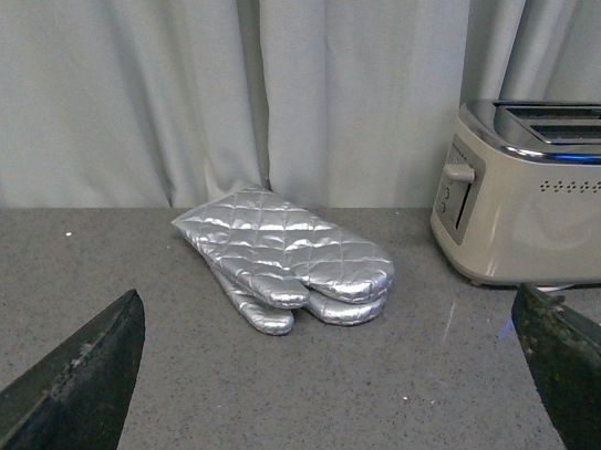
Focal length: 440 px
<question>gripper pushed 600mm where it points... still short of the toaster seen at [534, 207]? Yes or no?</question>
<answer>no</answer>
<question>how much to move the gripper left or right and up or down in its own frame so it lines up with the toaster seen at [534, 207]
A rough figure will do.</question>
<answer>25cm to the right; 15cm down</answer>
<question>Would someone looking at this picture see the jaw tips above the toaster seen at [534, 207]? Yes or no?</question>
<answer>no</answer>
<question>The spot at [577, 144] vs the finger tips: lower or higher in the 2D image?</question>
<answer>higher</answer>
